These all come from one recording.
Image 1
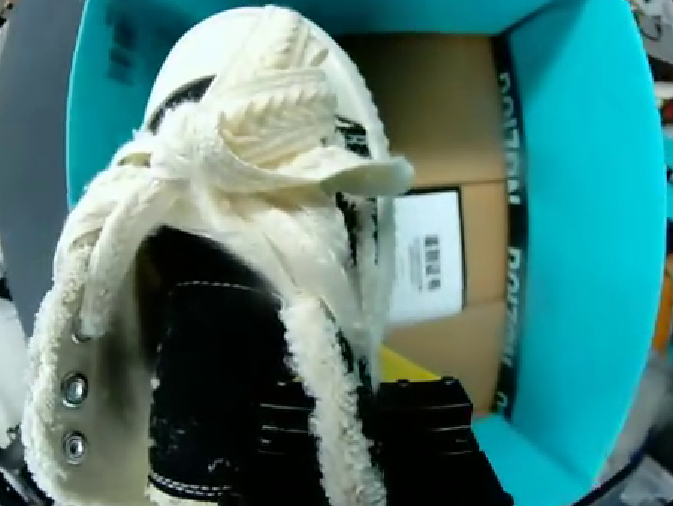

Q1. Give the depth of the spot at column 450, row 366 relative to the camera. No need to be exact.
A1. roughly 277 mm

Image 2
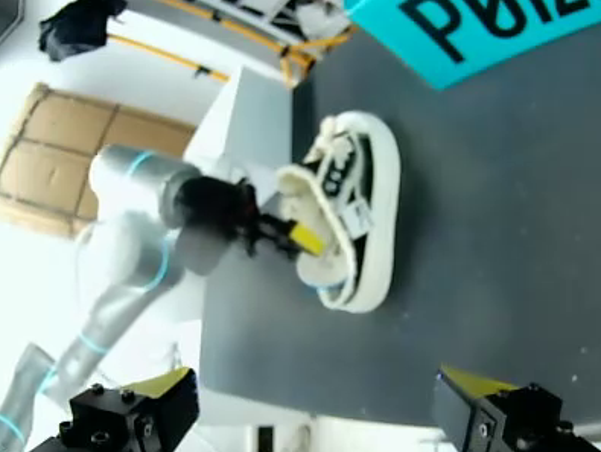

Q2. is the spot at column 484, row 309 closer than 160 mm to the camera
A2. no

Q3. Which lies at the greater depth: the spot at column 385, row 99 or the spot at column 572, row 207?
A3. the spot at column 385, row 99

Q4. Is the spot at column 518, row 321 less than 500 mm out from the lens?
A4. yes

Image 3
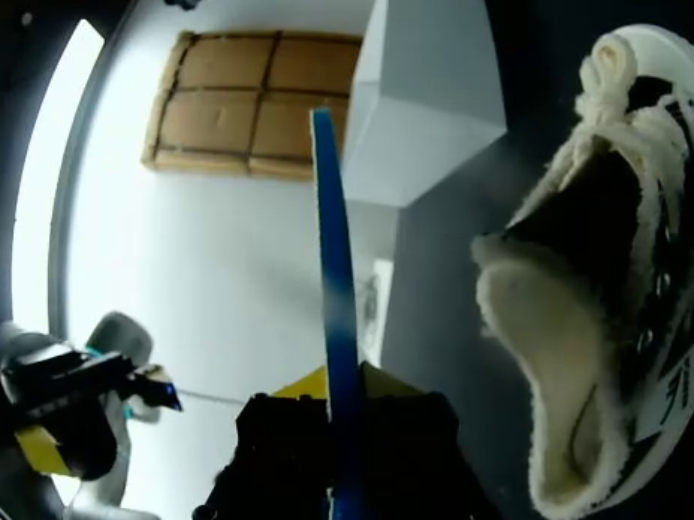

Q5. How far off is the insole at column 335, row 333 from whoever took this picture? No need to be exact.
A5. roughly 82 mm

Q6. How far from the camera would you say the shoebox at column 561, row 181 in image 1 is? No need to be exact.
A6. roughly 182 mm

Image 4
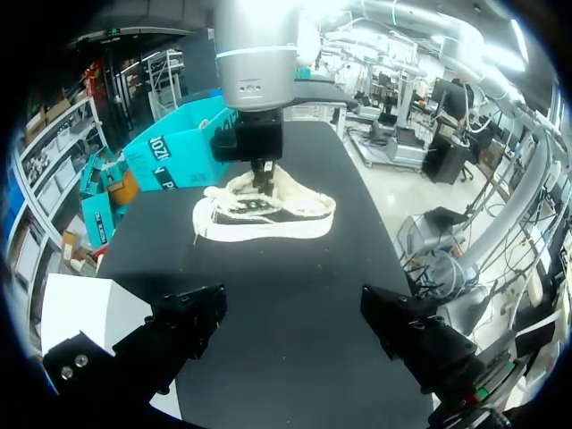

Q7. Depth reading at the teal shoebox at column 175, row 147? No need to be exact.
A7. roughly 351 mm

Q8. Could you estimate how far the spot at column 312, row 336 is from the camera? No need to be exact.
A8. roughly 230 mm

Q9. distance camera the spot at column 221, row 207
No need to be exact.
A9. roughly 312 mm

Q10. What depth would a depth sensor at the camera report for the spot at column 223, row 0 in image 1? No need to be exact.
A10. roughly 138 mm

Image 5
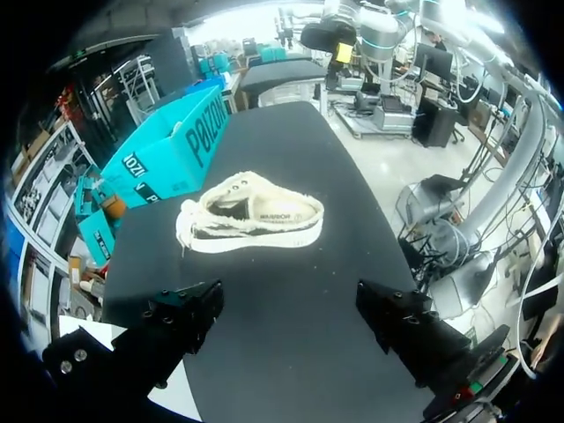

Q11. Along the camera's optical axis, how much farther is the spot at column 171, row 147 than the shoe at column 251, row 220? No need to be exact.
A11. roughly 61 mm

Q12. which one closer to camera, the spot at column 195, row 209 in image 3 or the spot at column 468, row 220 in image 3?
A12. the spot at column 468, row 220 in image 3

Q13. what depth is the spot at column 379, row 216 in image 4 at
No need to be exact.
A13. roughly 382 mm

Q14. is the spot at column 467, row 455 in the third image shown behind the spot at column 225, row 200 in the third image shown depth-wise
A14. no

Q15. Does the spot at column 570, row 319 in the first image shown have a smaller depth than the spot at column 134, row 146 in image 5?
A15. yes

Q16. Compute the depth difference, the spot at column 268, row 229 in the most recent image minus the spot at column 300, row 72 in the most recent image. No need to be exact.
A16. roughly -864 mm

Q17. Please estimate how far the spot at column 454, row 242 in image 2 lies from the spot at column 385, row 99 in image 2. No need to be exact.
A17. roughly 248 mm

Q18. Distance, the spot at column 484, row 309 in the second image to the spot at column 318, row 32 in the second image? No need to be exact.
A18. roughly 2621 mm

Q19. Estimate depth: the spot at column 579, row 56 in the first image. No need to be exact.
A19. roughly 133 mm

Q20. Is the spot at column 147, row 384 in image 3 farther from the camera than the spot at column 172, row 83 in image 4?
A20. no

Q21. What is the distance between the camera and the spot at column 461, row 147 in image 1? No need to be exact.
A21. roughly 240 mm

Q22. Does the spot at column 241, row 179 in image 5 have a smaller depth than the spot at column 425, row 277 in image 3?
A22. yes

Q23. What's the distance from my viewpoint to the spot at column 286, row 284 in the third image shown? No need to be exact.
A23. roughly 1470 mm

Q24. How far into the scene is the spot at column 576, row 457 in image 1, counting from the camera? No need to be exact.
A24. roughly 172 mm

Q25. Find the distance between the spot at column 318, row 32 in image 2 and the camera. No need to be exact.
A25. roughly 2279 mm

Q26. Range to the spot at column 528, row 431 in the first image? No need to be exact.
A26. roughly 238 mm

